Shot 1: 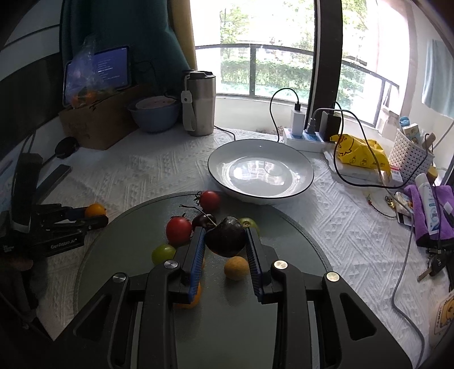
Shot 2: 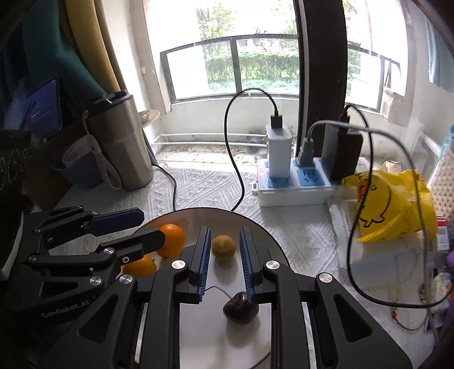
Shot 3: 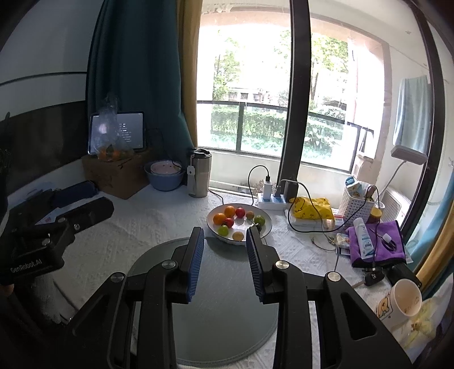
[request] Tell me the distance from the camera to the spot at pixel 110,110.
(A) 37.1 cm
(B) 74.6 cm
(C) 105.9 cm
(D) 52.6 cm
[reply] D
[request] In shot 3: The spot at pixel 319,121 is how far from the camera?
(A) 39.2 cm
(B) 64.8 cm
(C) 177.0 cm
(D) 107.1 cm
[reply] C
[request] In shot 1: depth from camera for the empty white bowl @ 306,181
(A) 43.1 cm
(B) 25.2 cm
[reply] B
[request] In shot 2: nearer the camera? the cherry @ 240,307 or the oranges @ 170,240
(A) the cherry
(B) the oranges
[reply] A
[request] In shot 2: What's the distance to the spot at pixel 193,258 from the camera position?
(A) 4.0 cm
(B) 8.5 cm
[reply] B
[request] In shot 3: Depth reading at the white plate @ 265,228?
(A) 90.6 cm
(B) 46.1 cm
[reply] B
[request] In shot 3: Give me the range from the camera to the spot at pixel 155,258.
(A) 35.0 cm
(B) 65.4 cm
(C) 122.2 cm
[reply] A
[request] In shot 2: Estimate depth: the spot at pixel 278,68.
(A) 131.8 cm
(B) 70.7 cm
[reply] A
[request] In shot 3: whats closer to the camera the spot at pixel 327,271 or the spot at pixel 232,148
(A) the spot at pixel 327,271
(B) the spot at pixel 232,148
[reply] A
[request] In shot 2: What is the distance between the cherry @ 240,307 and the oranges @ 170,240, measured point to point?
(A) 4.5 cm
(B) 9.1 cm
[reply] B
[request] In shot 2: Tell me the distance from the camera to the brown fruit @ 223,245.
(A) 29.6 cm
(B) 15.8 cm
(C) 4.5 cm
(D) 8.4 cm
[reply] B
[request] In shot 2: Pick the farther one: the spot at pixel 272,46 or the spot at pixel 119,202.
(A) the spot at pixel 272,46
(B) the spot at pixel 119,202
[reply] A
